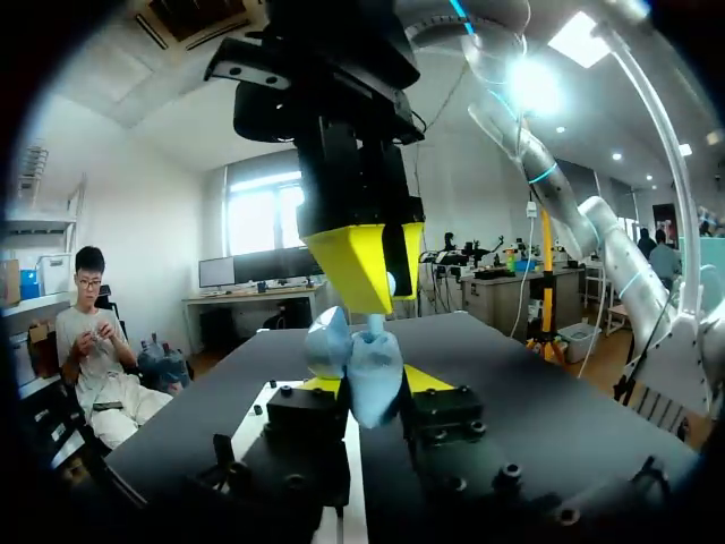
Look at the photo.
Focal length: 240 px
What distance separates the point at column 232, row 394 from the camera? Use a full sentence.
In camera coordinates, the point at column 232, row 394 has a depth of 31.7 centimetres.
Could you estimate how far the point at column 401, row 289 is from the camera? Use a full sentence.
Along the camera's viewing axis, the point at column 401, row 289 is 11.0 centimetres out.
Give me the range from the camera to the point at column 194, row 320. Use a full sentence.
Along the camera's viewing axis, the point at column 194, row 320 is 222.7 centimetres out.
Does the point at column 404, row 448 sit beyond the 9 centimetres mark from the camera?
yes
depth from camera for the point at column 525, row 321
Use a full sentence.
The point at column 525, row 321 lies at roughly 146.2 centimetres from the camera.
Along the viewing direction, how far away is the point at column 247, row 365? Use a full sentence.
The distance from the camera to the point at column 247, row 365 comes out to 44.4 centimetres.
